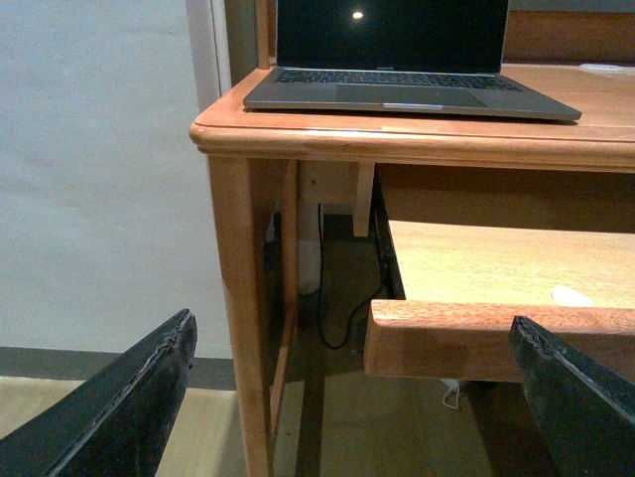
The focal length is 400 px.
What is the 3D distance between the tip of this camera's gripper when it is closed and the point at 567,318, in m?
0.180

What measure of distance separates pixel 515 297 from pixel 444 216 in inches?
4.70

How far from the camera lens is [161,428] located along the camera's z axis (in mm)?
83

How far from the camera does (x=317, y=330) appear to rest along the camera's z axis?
1.170 metres

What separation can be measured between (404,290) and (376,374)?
6.0cm

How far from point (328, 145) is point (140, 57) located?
1.378 feet

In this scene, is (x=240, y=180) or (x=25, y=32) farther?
(x=25, y=32)

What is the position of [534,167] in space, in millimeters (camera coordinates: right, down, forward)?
(180, -63, 325)

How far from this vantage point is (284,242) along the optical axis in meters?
0.951

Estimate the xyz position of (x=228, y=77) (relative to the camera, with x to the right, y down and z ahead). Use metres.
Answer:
(-0.155, -0.294, 0.694)

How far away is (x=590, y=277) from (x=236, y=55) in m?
0.643

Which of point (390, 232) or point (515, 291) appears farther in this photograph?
point (390, 232)

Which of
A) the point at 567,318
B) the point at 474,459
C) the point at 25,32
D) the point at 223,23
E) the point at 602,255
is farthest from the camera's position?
the point at 474,459

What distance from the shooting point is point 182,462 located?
828 mm

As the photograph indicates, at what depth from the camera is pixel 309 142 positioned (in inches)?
12.44

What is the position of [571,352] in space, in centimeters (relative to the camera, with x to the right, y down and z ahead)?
(5.5, 2.3, 8.4)

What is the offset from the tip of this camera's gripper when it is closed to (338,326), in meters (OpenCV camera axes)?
(0.056, 0.223, 1.078)

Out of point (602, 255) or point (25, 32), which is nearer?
point (602, 255)

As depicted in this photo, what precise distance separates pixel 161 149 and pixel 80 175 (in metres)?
0.155

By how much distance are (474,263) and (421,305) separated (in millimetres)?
94

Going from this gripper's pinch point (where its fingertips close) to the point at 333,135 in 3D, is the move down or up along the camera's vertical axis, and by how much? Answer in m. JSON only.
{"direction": "up", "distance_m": 0.108}

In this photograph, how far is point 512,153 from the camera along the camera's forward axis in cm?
31.5

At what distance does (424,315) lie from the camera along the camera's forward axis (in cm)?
22.3

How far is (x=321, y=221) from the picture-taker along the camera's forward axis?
3.281ft

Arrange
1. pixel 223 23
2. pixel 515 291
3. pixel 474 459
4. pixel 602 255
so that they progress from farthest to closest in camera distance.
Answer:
pixel 474 459 > pixel 223 23 > pixel 602 255 > pixel 515 291

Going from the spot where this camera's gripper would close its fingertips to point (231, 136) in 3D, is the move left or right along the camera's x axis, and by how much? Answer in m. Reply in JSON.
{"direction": "left", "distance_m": 0.078}

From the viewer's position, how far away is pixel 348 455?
0.855 metres
